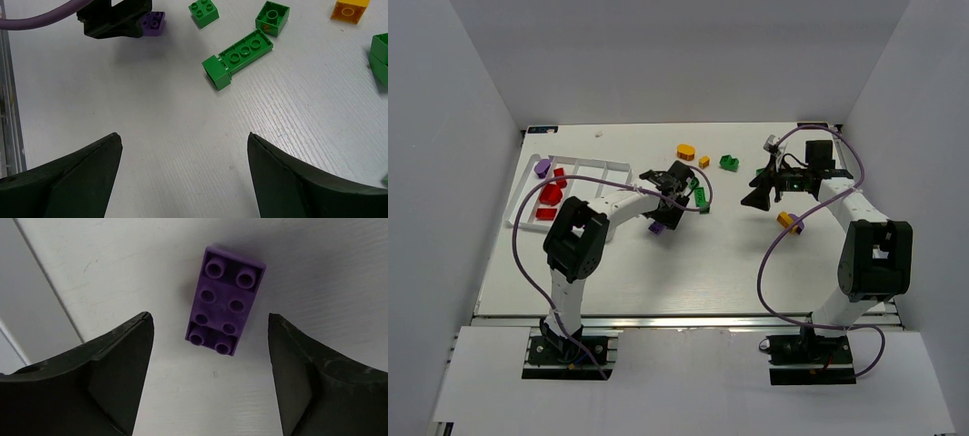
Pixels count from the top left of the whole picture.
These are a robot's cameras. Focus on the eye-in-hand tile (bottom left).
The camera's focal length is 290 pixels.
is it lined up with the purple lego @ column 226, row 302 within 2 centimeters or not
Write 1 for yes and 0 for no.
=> 1
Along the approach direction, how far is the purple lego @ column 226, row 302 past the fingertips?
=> About 9 millimeters along the axis.
